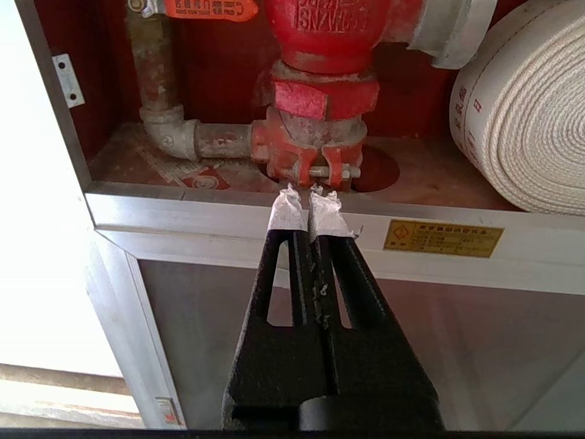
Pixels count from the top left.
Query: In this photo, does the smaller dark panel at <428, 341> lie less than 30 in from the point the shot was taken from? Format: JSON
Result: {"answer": true}
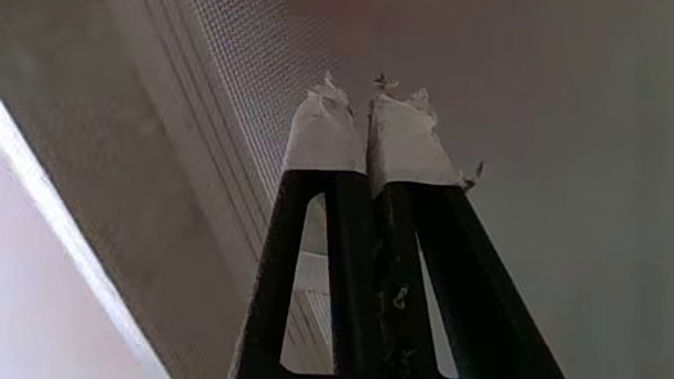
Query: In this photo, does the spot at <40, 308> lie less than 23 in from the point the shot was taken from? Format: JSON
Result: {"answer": false}
